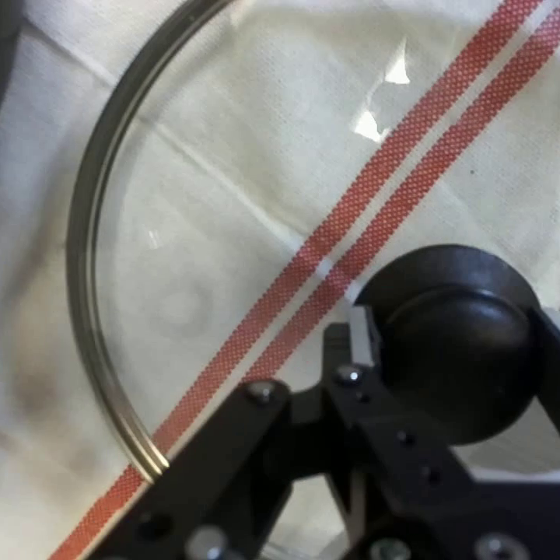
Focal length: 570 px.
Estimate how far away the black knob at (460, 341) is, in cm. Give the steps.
True span ~ 5.6 cm
Endpoints: (430, 246), (491, 436)
Apparent span = sqrt((491 - 430)**2 + (436 - 246)**2) = 200 px
Depth = focal length * true span / apparent span = 570 * 5.6 / 200 = 16.0 cm
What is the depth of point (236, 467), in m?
0.097
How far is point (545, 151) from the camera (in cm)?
20.7
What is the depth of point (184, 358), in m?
0.235
